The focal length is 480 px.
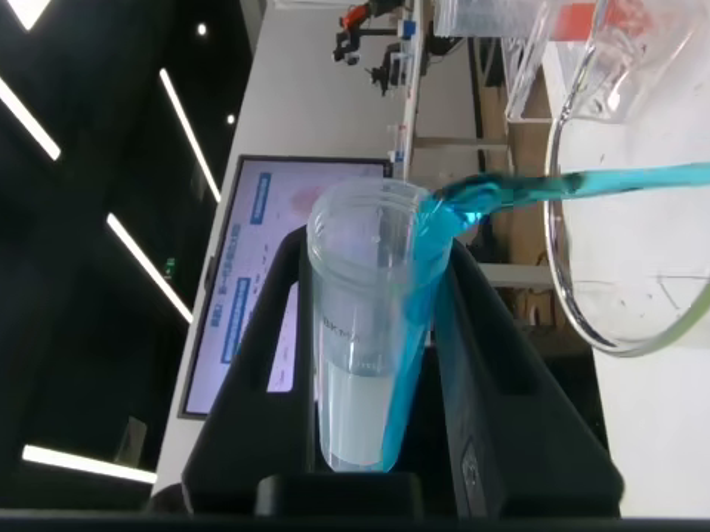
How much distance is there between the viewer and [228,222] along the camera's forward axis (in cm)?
331.9

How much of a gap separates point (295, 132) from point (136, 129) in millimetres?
1684

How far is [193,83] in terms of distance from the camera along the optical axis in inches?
198.89

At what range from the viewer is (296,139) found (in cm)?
388.0

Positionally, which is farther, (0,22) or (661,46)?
(0,22)

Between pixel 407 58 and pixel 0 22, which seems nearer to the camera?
pixel 407 58

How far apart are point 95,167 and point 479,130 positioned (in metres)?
3.379

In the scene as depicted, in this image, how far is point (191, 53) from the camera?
4984mm

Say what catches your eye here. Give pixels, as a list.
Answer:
- tube [370,333]

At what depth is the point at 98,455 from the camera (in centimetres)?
435.8

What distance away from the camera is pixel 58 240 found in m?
3.808

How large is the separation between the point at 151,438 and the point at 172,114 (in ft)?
11.230

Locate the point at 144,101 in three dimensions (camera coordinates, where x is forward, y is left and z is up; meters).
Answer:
(4.494, 2.047, 1.600)

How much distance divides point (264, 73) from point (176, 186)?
1.614m

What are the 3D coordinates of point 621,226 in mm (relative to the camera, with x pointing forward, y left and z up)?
(302, -163, 24)

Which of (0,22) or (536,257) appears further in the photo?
(0,22)

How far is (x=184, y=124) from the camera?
196.69 inches

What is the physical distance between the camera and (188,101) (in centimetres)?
501.1
